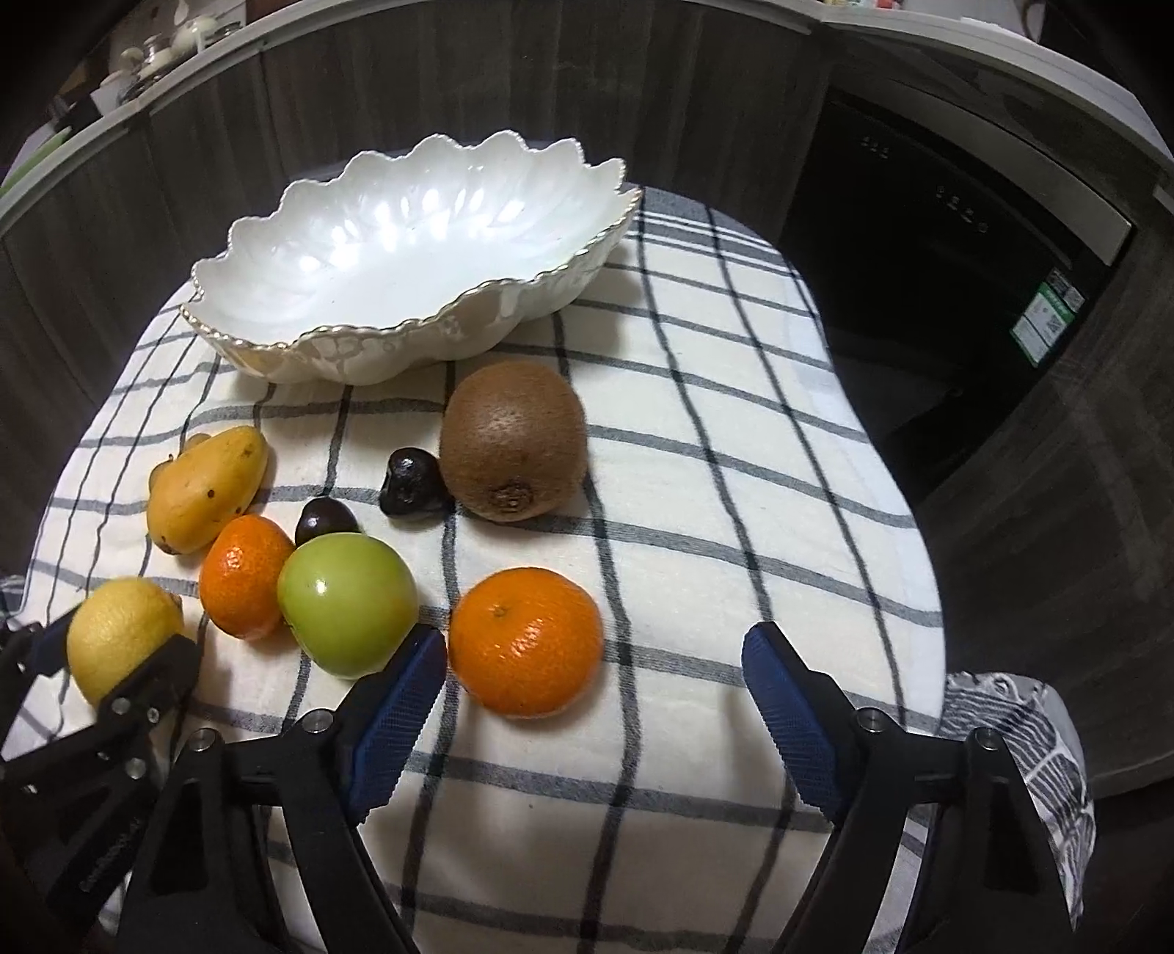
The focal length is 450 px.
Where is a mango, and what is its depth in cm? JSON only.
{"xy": [210, 485], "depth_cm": 14.2}
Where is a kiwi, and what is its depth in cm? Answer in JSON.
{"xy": [515, 428], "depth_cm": 14.6}
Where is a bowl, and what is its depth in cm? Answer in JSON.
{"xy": [381, 269], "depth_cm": 25.9}
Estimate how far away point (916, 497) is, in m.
0.42
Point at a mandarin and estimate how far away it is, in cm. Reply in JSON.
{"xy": [527, 630], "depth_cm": 11.8}
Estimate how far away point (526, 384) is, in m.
0.16
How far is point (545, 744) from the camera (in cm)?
13.6
